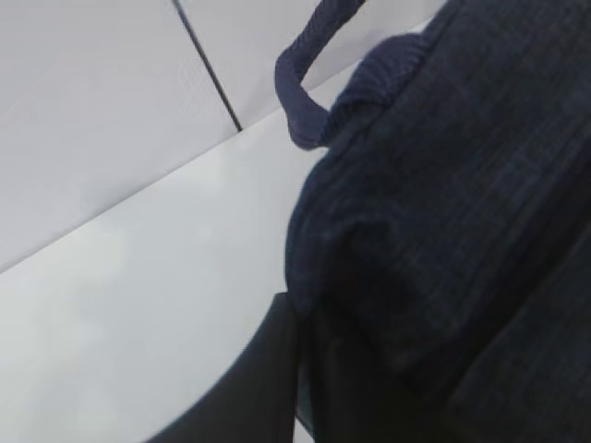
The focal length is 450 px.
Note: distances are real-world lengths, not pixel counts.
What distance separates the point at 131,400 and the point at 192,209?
0.133 metres

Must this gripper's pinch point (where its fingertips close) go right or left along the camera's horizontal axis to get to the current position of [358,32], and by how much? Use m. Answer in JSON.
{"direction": "right", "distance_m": 0.050}

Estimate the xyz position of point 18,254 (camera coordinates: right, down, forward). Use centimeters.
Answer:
(-21.6, 3.7, 35.7)

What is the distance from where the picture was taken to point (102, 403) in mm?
274

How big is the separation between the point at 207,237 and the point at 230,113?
113 mm

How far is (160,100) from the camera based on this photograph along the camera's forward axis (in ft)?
1.123

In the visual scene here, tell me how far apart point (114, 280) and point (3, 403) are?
0.326ft

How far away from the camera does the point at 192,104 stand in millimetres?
358

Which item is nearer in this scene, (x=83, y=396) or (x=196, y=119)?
(x=83, y=396)

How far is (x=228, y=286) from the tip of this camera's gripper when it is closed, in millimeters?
182

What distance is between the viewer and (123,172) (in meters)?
0.366

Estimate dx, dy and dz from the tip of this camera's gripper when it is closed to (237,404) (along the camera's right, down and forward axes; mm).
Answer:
(-12, -5, -49)

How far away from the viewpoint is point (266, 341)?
0.298 feet

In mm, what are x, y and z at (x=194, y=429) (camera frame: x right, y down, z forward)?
(-14, 31, 64)

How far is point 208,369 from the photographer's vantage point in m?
0.269

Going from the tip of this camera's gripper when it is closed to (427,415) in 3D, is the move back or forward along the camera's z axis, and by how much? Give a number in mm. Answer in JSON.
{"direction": "back", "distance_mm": 52}

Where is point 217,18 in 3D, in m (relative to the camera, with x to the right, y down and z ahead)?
(-0.055, -0.133, 0.322)

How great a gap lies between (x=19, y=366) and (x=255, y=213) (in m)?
0.184

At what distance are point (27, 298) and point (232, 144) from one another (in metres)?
0.187

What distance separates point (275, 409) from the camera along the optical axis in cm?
6.9

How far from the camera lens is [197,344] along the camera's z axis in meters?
0.279

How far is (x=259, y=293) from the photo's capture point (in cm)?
28.7

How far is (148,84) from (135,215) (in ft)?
0.322
